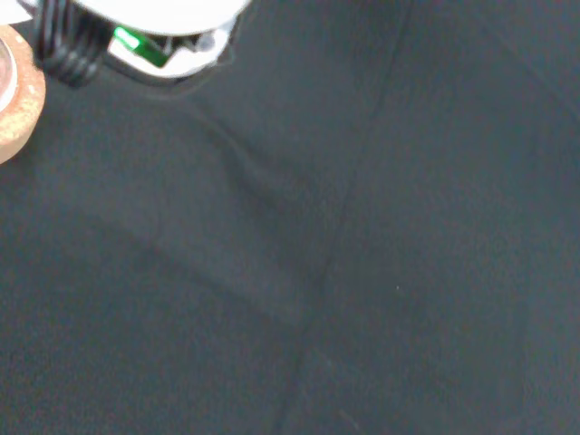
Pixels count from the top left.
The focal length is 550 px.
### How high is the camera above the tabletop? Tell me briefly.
The camera is 30.4 centimetres above the tabletop.

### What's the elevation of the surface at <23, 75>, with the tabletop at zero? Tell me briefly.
Measured up from the tabletop, the surface at <23, 75> is at 3.1 centimetres.

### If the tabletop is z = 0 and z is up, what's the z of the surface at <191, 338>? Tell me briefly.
The surface at <191, 338> is 0.0 centimetres above the tabletop.

